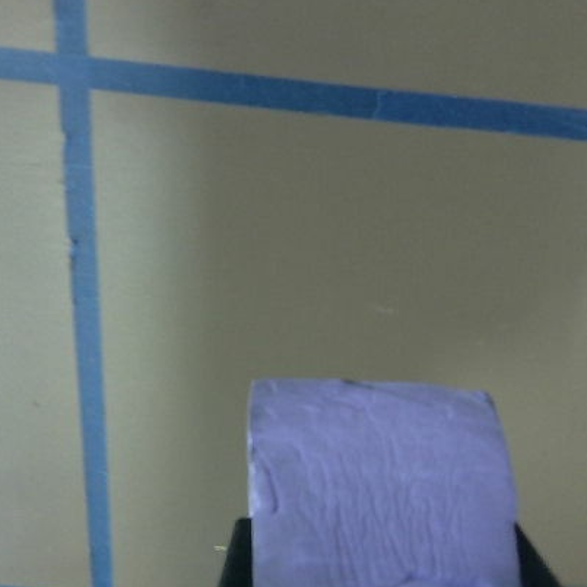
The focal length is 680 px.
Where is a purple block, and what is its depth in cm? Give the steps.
Location: (383, 485)
Edges: (253, 519), (514, 519)
Size in pixels = 514 - 253 = 261 px
True size: about 5.6 cm
Distance from the camera = focal length * true size / size in pixels = 680 * 5.6 / 261 = 14.6 cm
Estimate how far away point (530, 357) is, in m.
0.26
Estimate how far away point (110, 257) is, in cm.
24.3
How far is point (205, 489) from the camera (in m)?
0.29
